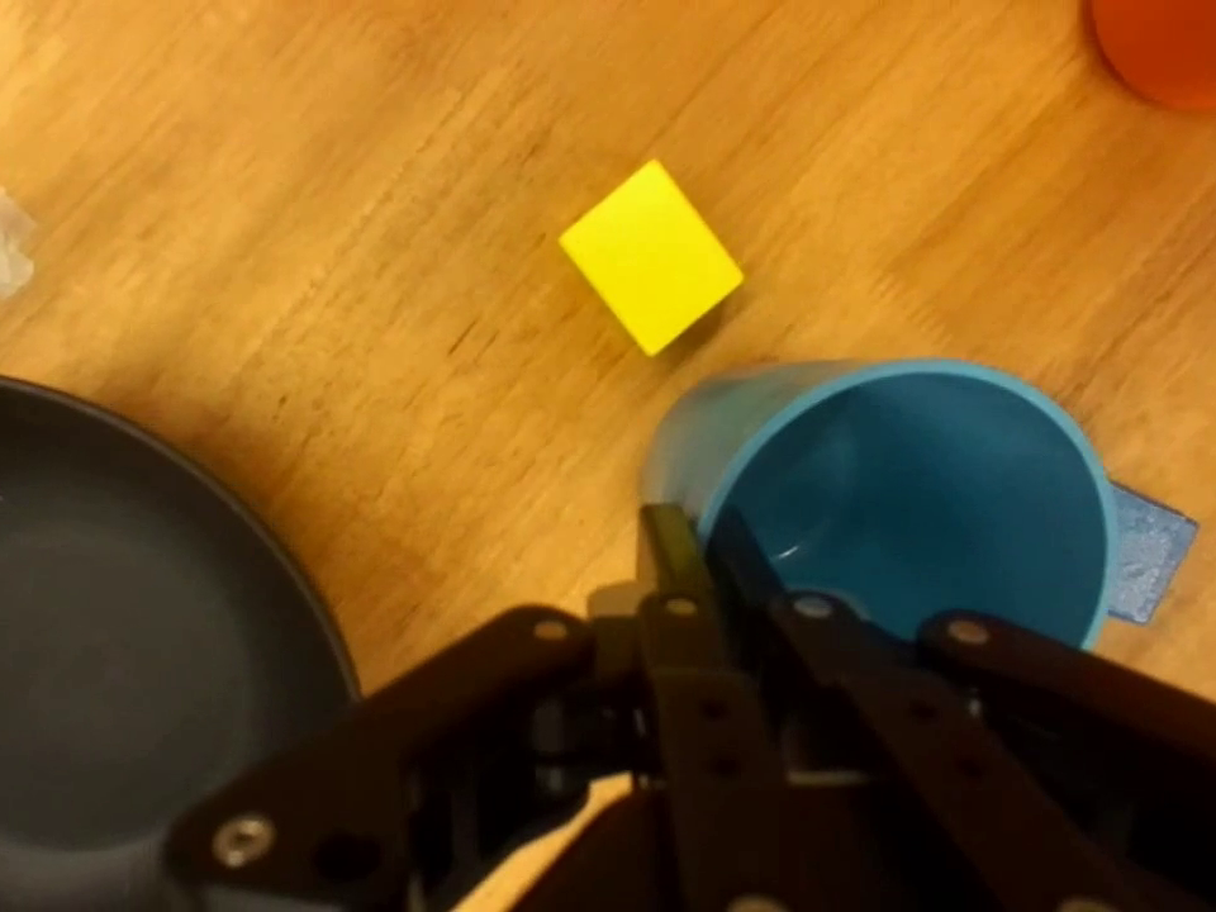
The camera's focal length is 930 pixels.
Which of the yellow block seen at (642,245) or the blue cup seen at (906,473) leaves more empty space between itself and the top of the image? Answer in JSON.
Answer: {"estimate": "the blue cup"}
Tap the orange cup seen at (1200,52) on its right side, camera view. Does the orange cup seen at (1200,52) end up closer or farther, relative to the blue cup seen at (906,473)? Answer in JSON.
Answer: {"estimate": "closer"}
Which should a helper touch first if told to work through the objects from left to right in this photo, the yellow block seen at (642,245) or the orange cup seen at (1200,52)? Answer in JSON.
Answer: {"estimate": "the yellow block"}
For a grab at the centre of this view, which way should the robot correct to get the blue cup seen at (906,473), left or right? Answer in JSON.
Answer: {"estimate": "right"}
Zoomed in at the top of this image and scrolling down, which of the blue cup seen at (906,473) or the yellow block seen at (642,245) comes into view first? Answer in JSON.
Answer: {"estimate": "the yellow block"}
